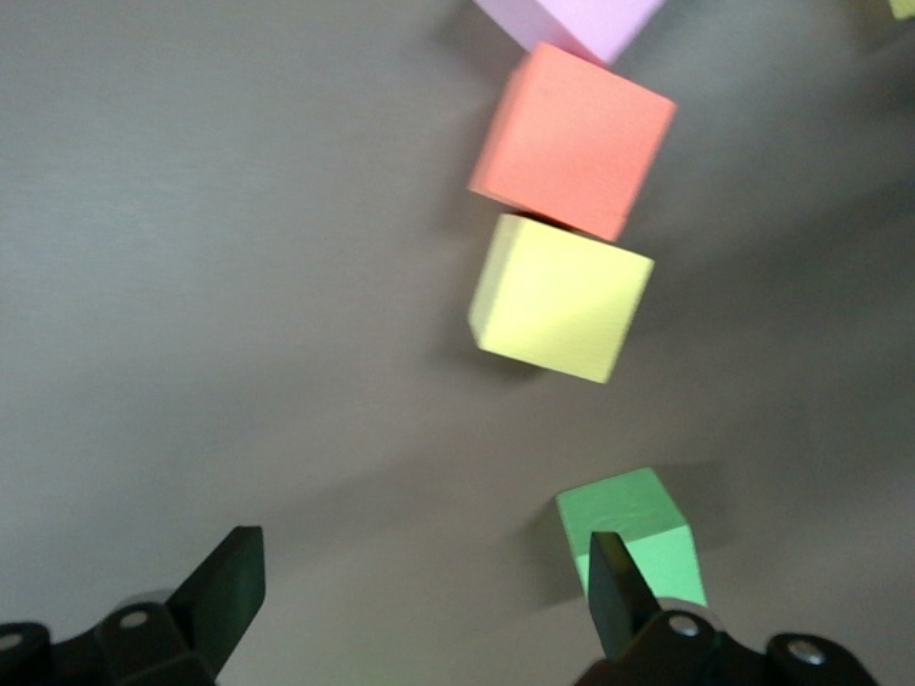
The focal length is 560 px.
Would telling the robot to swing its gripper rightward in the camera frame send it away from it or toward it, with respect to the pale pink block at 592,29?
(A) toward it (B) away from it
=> A
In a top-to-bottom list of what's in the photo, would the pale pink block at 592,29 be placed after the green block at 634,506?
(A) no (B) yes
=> A
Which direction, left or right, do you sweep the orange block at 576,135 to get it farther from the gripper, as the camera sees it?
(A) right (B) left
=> A
